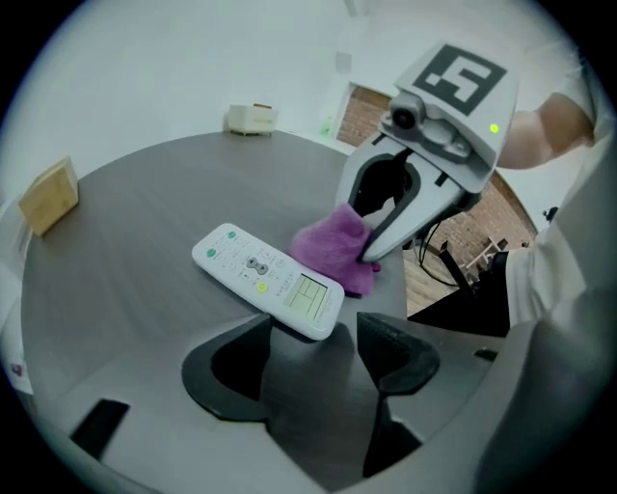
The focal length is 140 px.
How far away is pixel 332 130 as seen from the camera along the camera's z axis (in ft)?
4.66

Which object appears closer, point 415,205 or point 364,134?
point 415,205

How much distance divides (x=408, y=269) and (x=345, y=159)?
1.50m

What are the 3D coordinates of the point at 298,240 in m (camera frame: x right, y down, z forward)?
(-0.011, -0.003, 0.116)

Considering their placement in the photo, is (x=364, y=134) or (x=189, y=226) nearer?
(x=189, y=226)

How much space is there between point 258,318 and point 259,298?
2.3cm

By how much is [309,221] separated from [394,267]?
0.14m

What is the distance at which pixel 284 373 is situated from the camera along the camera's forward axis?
7.7 centimetres

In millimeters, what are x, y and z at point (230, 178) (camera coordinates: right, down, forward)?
(-144, -118, 228)

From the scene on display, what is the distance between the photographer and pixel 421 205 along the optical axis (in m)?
0.09

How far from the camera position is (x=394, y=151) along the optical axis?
103mm

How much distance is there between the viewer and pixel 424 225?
8.7 cm

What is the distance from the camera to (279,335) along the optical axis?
0.09m

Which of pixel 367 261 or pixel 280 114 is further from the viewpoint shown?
pixel 280 114

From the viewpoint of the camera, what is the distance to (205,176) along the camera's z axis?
0.22m

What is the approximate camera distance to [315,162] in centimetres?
44.3

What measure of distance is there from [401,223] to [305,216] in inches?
5.28

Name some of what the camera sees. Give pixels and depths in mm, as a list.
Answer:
- cloth (332, 249): 102 mm
